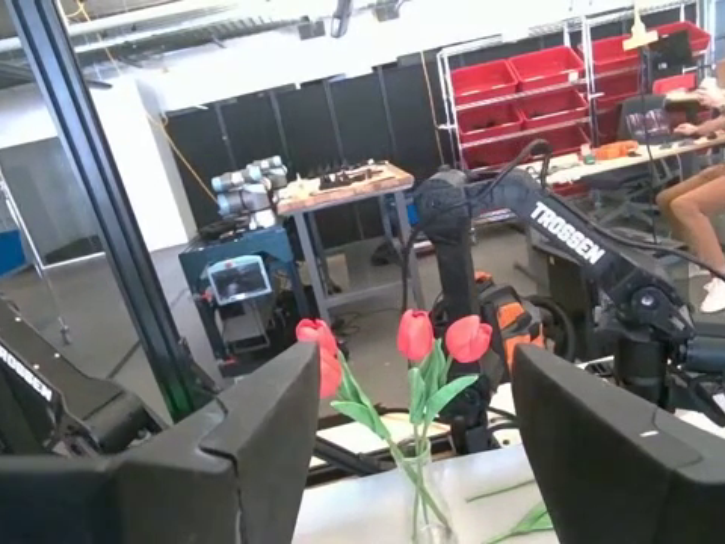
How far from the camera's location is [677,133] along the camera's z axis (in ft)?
10.059

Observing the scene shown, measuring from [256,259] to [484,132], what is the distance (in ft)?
7.131

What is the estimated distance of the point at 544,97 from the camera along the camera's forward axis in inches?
144.52

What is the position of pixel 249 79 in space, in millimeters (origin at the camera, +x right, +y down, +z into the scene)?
(-992, -1702, 4334)

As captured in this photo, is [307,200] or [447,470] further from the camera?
[307,200]

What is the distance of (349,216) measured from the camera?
11.738 ft

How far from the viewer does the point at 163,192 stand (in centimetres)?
432.1

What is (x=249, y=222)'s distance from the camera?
2589mm

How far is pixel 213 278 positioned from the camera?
2.511 metres

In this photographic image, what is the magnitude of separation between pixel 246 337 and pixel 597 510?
9.372 ft

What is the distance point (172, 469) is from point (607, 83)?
14.175ft

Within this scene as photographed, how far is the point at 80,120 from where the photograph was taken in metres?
0.519

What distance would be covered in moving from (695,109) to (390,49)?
235.3 centimetres

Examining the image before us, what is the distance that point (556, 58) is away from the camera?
363.3cm

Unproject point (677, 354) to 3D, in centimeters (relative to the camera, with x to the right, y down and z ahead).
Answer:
(35.3, 9.2, 53.4)

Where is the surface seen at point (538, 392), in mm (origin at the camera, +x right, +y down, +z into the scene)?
(33, 22, 90)

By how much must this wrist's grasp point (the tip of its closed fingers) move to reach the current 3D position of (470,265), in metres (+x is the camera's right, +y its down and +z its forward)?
(0.121, -0.027, 0.493)

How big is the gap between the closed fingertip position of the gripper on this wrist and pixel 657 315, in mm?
506

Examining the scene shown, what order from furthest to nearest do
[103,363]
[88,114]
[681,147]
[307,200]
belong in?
1. [103,363]
2. [681,147]
3. [307,200]
4. [88,114]

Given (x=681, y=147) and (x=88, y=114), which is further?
(x=681, y=147)

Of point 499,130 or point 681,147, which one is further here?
point 499,130

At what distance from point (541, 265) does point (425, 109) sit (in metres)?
1.891

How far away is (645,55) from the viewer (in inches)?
141.20

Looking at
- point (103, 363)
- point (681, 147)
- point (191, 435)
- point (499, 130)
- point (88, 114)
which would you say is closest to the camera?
point (191, 435)

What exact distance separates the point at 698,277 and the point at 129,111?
14.849 feet

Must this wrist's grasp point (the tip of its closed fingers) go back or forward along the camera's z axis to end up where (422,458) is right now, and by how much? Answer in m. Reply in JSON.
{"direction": "forward", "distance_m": 0.430}

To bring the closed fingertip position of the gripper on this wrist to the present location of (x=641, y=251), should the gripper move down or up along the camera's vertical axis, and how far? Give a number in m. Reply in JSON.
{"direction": "up", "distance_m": 0.043}
